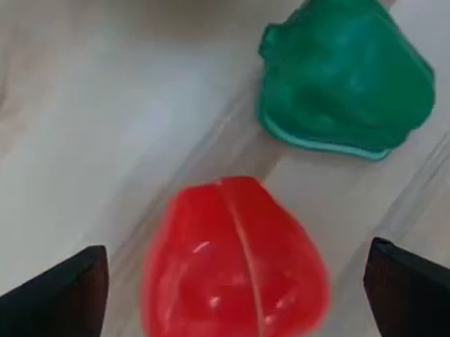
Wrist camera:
If the red fruit at (232, 275) were turned to face the green pepper at (346, 70), would it be facing to the left or right in the photo?
right
A hand reaching in from which edge of the photo is more likely to knock the green pepper at (346, 70), right or left?
right
If a printer prints this photo starting from its bottom edge, which of the red fruit at (232, 275) or the green pepper at (346, 70) gets printed first?
the red fruit
Ranking the objects by how close they appear to the image's bottom edge, closest first, does the red fruit at (232, 275) rank above the green pepper at (346, 70)?
yes
